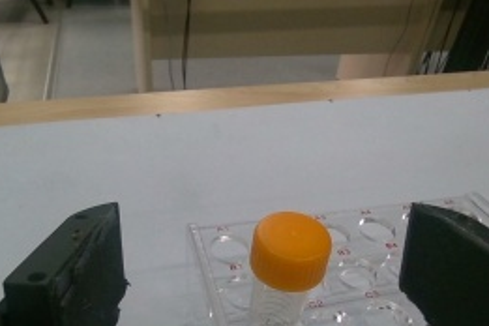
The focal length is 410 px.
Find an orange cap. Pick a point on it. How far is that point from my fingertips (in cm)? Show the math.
Where the fingertips would meet: at (257, 230), depth ≈ 11.2 cm
Orange cap: at (291, 244), depth ≈ 10.6 cm
Ahead = object depth − fingertip depth = 10.6 − 11.2 = -0.6 cm
Right of the fingertips ≈ 0.8 cm
Down from the fingertips ≈ 0.4 cm
Distance = √(ahead² + right² + down²) = √((-0.6)² + 0.8² + 0.4²) = 1.1 cm
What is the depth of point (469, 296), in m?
0.077
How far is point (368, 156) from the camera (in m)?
0.379
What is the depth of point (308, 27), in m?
1.560
